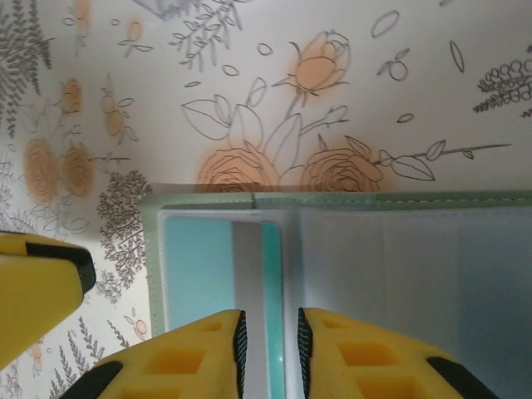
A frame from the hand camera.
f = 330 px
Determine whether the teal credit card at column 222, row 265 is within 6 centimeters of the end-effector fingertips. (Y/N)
Y.

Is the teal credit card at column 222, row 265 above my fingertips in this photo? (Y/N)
Y.

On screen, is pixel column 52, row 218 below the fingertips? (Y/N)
N.

